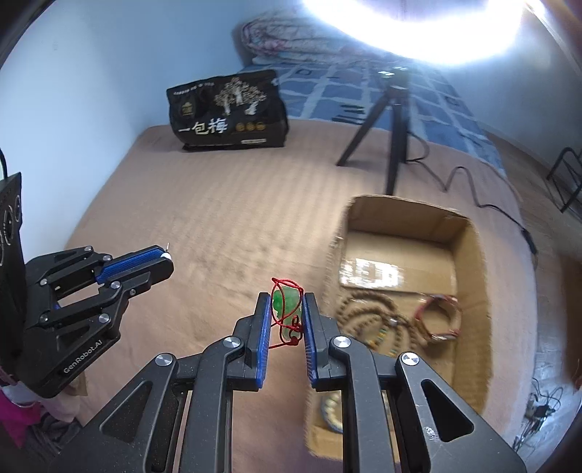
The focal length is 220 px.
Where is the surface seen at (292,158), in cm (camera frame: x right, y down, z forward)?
(1.0, -14.8, 38.1)

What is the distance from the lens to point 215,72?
703 millimetres

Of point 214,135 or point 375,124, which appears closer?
point 214,135

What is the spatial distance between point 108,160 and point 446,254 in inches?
30.33

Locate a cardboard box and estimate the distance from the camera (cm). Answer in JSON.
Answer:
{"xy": [469, 261], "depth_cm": 20.2}

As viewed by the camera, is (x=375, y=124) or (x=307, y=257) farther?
(x=375, y=124)

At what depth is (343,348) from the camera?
75 mm

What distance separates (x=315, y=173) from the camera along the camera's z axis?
1.162 ft

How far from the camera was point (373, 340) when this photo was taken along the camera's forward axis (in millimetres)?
209

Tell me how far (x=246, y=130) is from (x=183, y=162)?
15.7 cm

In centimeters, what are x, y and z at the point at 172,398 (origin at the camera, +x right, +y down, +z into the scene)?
(-3.8, 5.3, 5.4)

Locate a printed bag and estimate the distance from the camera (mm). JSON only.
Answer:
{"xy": [229, 108], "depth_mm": 351}

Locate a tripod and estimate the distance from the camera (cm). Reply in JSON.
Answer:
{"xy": [397, 133], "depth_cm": 23.7}

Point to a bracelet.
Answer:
(440, 317)

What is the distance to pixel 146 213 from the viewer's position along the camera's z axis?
0.358 metres

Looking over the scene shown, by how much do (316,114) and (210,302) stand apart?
0.477 meters

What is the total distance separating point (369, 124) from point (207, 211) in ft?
0.917

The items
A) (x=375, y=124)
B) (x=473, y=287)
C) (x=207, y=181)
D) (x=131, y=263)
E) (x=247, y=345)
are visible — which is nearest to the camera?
(x=247, y=345)

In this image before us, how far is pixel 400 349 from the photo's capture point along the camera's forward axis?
199 mm

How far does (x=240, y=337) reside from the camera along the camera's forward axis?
83 mm

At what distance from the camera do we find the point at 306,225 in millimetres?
304

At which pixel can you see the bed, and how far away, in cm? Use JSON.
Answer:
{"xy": [226, 225], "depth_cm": 31.9}
